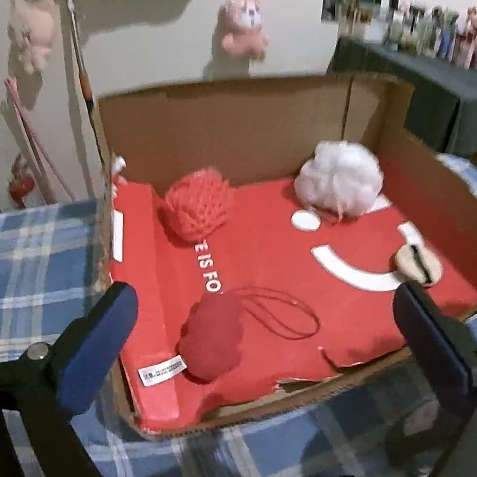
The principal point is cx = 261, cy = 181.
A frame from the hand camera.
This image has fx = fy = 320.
Where would the red knitted ball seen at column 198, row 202 be in the camera's coordinate system (x right, y down, z forward)? Give x, y, z in cm. -> -6.4, 0.8, 30.6
In the camera's frame, with x right, y down, z forward, what is the (x, y, z) position of the white fluffy toy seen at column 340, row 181 in cm? -> 8.3, -1.3, 34.3
